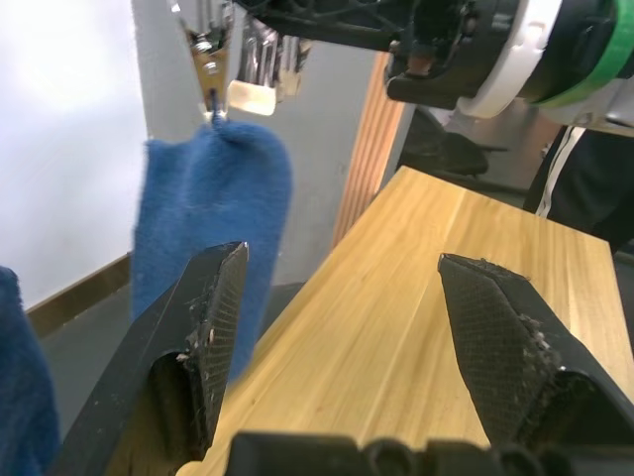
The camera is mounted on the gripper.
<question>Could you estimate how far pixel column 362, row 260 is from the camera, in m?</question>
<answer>0.366</answer>
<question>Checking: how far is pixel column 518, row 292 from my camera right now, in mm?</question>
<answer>75</answer>
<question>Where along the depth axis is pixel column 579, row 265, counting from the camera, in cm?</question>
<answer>41.8</answer>
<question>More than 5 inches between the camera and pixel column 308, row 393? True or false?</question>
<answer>true</answer>
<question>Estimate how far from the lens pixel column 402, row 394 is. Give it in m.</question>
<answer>0.268</answer>
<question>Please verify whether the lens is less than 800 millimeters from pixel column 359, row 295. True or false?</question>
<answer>true</answer>
